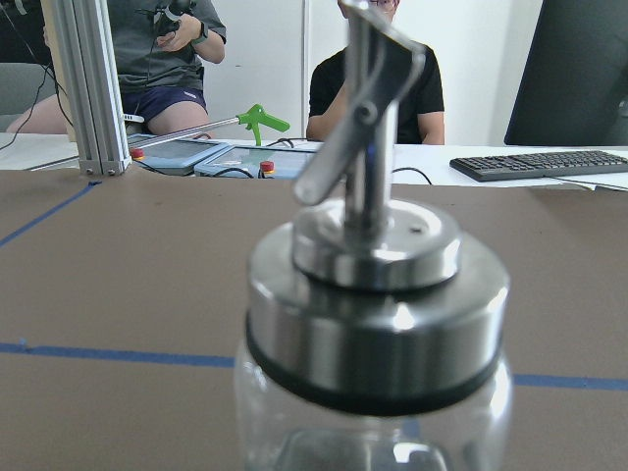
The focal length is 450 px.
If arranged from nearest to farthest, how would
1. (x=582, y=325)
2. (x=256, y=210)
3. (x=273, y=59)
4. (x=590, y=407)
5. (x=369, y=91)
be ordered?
(x=369, y=91) → (x=590, y=407) → (x=582, y=325) → (x=256, y=210) → (x=273, y=59)

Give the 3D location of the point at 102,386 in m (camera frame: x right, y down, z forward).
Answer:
(-0.133, 0.095, 0.284)

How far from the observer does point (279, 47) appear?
7.809 ft

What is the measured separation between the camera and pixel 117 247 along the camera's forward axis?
462 millimetres

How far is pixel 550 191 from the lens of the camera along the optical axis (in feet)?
2.109

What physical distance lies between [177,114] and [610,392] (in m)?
1.469

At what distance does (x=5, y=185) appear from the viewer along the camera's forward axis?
0.631 m

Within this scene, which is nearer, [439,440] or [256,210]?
[439,440]

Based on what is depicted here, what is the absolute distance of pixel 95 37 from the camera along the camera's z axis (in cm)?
58.5

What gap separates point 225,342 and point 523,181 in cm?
89.3

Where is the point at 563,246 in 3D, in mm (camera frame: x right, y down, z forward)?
(264, 14, 482)

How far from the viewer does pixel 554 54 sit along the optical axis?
2.208 feet

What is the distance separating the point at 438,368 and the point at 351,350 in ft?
0.048

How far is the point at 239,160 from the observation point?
104.2 centimetres

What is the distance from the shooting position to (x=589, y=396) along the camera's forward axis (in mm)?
283

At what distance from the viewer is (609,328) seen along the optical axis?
1.152ft

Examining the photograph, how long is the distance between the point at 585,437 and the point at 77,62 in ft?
2.204

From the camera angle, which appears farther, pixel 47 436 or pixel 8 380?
pixel 8 380

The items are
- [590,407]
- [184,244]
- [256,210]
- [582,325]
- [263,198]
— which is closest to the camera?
[590,407]

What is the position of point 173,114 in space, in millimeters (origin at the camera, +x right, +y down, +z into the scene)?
(-472, -398, 1509)

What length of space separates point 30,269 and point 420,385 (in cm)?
44.4

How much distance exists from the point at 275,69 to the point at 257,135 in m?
1.320

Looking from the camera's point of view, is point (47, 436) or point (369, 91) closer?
point (369, 91)
